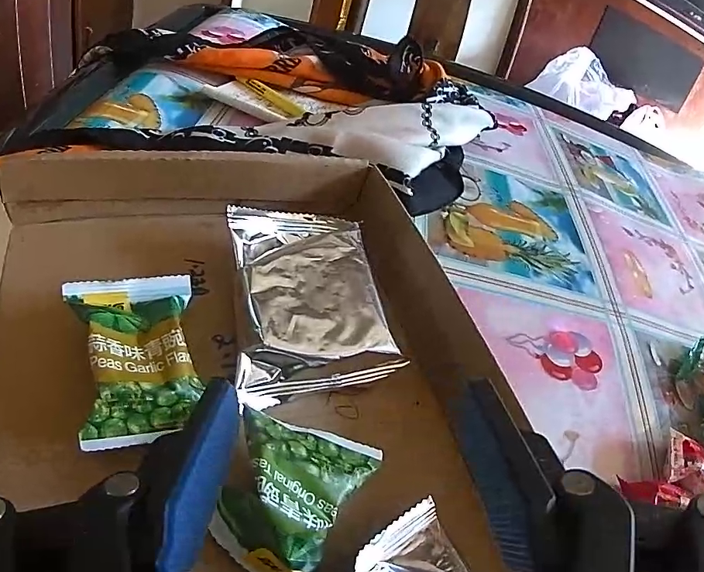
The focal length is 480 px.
Input: Depth check: is pixel (x=216, y=217) in front of pixel (x=375, y=511) from the camera's point of view?
Options: Yes | No
Output: No
Input: Pixel (x=375, y=511) to pixel (x=361, y=354), how far?
Options: 2.9 cm | 14.0 cm | 6.4 cm
Output: 6.4 cm
Input: For this photo, is pixel (x=536, y=97) or pixel (x=310, y=481) closer to the camera?
Options: pixel (x=310, y=481) | pixel (x=536, y=97)
Output: pixel (x=310, y=481)
Input: What's the distance to pixel (x=22, y=244) from the camera position?
Options: 83.1 cm | 19.5 cm | 40.3 cm
Output: 19.5 cm
Input: How distant is pixel (x=310, y=481) from pixel (x=536, y=97)?
Options: 106.3 cm | 38.5 cm | 54.0 cm | 75.8 cm
Output: 54.0 cm
Input: For this image, determine the depth of pixel (x=454, y=316).
Options: 20.8 cm | 13.4 cm
Output: 20.8 cm
Input: For this image, determine the depth of pixel (x=361, y=354).
Options: 19.3 cm | 37.2 cm
Output: 19.3 cm
